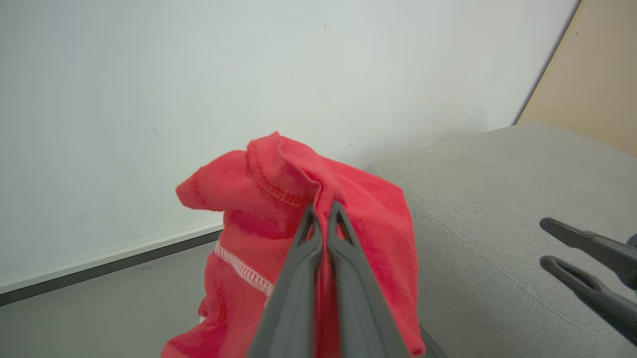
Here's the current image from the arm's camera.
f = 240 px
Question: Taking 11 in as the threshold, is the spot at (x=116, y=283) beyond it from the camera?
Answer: yes

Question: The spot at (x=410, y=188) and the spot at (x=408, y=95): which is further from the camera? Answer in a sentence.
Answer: It's the spot at (x=408, y=95).

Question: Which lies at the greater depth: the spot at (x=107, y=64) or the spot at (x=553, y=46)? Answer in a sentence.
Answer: The spot at (x=553, y=46) sits farther back.

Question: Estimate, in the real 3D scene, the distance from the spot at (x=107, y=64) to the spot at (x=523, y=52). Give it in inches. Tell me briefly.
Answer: 62.3 in or so.

